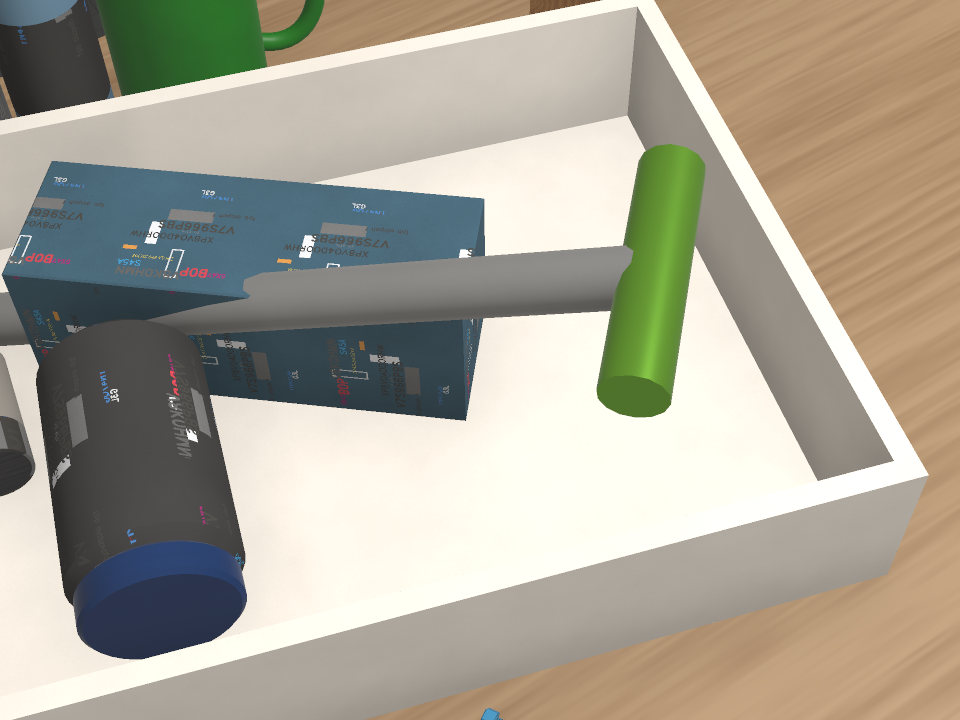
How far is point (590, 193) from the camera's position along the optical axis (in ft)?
2.427

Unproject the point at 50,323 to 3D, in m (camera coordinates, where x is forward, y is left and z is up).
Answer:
(0.636, 0.187, 0.016)

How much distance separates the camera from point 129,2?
69.9 cm

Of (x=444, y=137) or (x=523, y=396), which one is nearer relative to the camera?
(x=523, y=396)

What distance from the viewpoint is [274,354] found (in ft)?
2.075

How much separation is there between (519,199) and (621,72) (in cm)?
8.6

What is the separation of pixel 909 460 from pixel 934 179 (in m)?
0.245

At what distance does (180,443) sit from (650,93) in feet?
1.003

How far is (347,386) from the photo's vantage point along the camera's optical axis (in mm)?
644

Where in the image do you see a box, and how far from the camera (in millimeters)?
(229,238), 624 millimeters

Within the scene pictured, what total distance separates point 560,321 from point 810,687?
0.680ft

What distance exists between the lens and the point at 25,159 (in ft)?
2.238

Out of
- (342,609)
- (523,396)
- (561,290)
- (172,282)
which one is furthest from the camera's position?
(523,396)

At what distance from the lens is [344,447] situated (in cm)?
64.6

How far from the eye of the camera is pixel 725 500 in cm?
62.6

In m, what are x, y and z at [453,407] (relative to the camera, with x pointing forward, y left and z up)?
(0.646, 0.012, -0.021)

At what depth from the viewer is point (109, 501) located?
54.8 cm

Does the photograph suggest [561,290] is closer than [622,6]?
Yes
